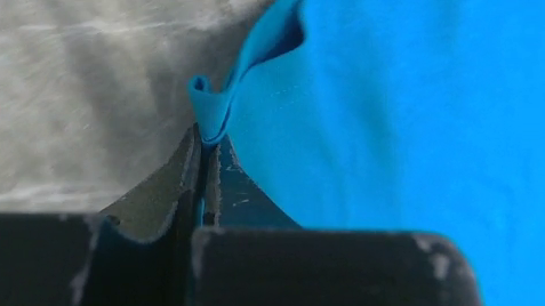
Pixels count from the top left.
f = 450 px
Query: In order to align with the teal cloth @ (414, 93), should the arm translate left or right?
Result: The answer is right.
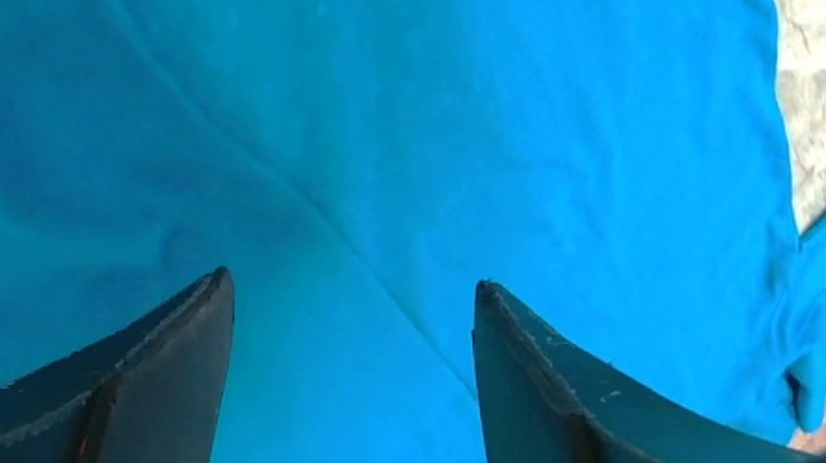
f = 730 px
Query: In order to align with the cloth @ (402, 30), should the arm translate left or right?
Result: The answer is right.
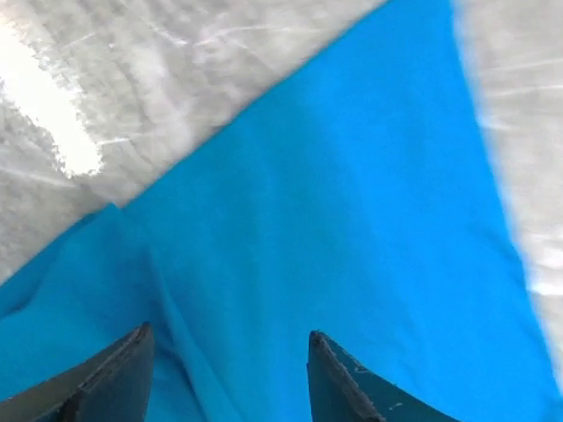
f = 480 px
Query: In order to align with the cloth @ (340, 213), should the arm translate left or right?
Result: The answer is right.
